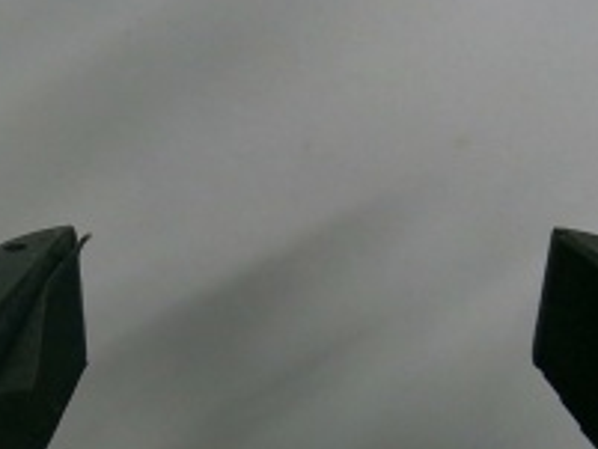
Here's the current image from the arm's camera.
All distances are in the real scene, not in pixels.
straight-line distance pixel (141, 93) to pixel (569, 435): 12cm
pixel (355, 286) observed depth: 14cm
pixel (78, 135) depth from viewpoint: 13cm
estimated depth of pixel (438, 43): 14cm
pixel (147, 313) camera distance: 14cm
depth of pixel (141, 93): 14cm
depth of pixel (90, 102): 13cm
